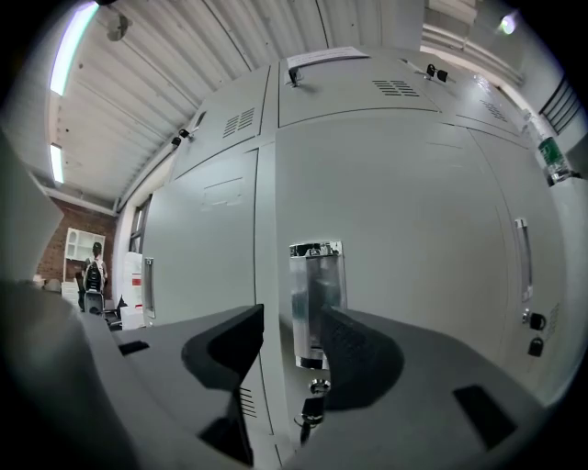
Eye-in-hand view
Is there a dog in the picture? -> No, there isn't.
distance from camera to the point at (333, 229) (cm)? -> 12.0
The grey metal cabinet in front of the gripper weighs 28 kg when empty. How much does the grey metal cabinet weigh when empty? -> The grey metal cabinet weighs 28 kg when empty.
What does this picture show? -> A wide-angle view from a gripper facing a set of grey metal cabinets with handles and locks.
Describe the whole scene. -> Dark gripper jaws reach in from the bottom of the view towards tall grey metal cabinet doors with shiny handles, vents and locks. Above is a pale ridged ceiling with bright strip lights. In the background on the left there is a brick wall with a white shelf unit.
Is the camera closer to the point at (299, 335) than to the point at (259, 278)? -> Yes.
